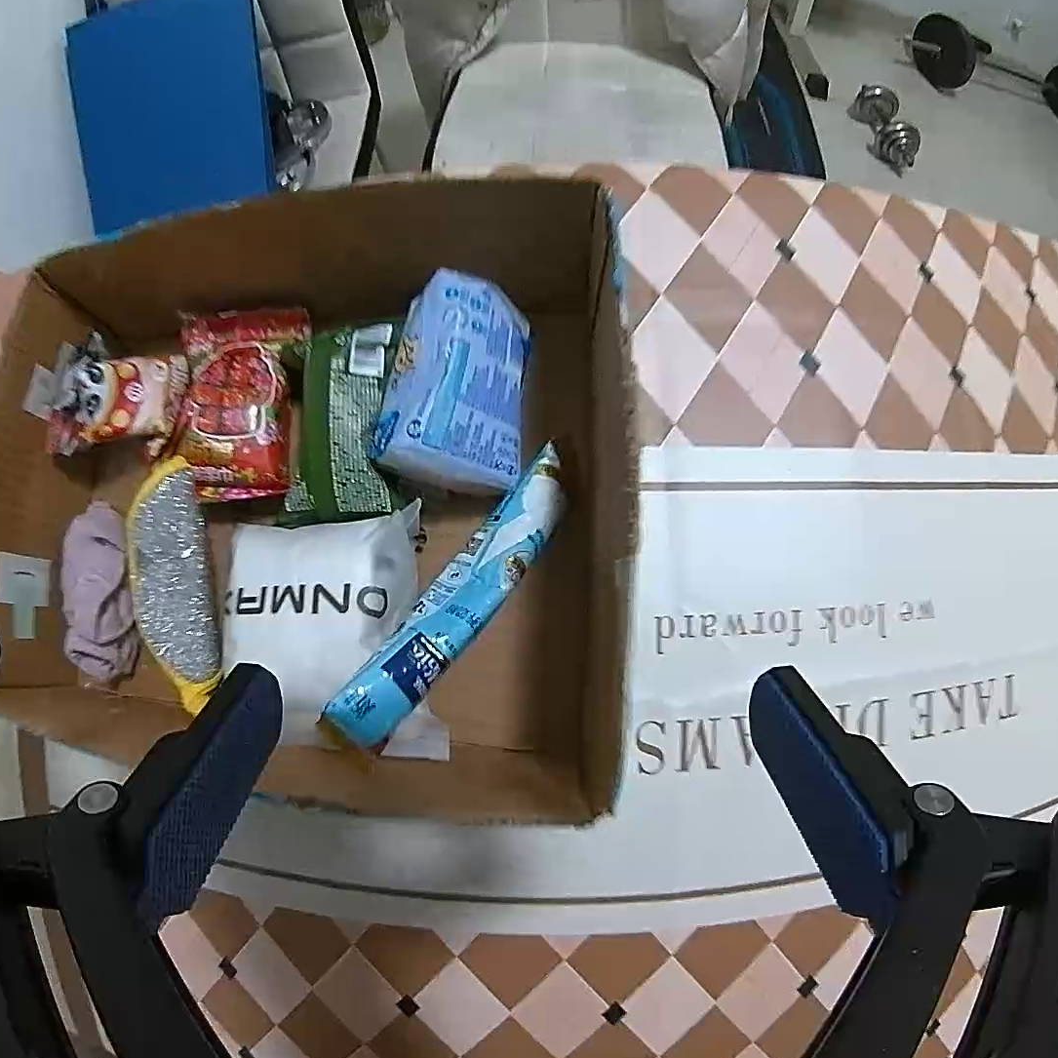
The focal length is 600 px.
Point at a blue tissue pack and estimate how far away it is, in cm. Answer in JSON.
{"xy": [450, 423], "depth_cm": 26.0}
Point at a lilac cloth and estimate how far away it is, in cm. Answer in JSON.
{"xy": [97, 604], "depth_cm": 26.4}
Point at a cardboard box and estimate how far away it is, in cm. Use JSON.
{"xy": [530, 704], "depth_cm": 28.7}
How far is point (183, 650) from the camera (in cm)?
26.7
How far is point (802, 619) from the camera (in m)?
0.29
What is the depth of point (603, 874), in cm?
27.1
